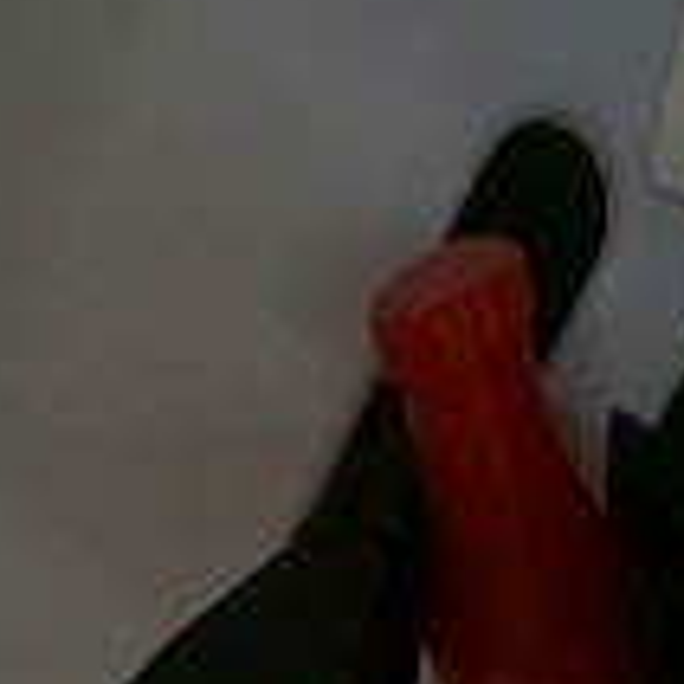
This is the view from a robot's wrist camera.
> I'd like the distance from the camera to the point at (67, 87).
0.152 m
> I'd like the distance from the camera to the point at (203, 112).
0.150 m
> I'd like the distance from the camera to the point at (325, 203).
0.151 m
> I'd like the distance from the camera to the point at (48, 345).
0.160 m
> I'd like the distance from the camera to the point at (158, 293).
0.156 m
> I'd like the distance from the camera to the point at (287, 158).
0.150 m
